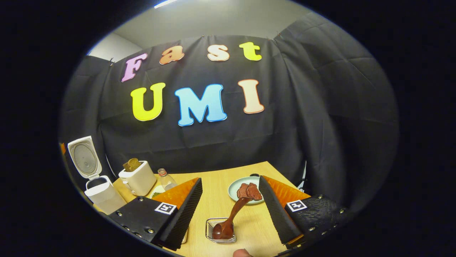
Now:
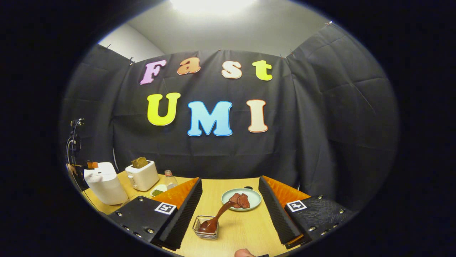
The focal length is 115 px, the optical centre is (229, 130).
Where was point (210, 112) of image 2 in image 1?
[200, 98]
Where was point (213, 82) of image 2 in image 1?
[200, 67]
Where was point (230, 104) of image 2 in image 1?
[220, 86]
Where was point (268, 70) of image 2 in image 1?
[256, 50]
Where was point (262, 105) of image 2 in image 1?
[254, 85]
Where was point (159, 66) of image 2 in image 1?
[139, 60]
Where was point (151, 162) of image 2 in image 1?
[144, 163]
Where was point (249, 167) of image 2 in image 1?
[250, 152]
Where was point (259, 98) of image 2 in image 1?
[251, 78]
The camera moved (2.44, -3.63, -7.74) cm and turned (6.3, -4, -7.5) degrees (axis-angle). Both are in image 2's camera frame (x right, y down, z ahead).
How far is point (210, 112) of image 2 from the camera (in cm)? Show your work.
Match in image 1: (200, 98)
Lens distortion: too large to triangulate
Estimated depth ≈ 89.7 cm
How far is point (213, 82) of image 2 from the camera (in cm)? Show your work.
Match in image 1: (200, 67)
Lens distortion: too large to triangulate
Estimated depth ≈ 90.5 cm
